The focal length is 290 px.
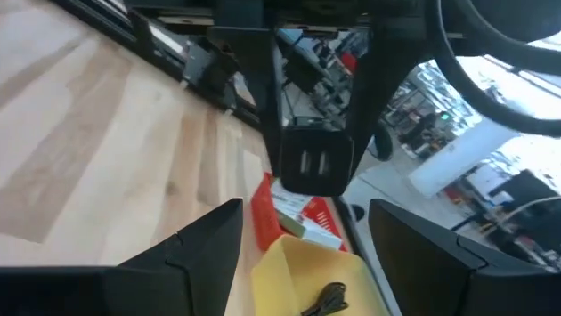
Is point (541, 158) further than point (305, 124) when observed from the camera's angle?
Yes

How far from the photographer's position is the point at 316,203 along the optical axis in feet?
1.715

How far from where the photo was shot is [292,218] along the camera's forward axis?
431mm

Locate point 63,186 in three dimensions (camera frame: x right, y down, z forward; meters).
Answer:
(-0.210, 0.028, 0.276)

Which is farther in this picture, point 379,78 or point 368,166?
point 368,166

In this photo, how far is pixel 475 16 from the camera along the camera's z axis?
0.369 ft

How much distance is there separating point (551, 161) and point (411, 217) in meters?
4.051

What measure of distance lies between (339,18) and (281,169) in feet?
0.255

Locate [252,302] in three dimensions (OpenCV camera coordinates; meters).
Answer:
(-0.033, 0.170, 0.337)

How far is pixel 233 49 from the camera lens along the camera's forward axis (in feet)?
0.420

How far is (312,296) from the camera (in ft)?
1.353

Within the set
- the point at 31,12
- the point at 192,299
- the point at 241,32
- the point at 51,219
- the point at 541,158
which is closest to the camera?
the point at 192,299

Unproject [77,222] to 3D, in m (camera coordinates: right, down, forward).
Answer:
(-0.187, 0.060, 0.263)

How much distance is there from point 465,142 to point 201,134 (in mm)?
4051

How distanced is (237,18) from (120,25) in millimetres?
514

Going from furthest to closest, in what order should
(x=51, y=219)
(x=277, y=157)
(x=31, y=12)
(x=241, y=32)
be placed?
(x=31, y=12), (x=51, y=219), (x=277, y=157), (x=241, y=32)

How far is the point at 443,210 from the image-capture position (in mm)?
3592

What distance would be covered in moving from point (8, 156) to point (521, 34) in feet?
1.232

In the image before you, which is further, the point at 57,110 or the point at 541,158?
the point at 541,158

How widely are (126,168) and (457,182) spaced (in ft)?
13.666

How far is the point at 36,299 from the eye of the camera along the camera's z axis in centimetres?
3.6

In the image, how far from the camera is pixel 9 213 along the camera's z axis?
0.758 feet

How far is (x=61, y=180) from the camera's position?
279 millimetres
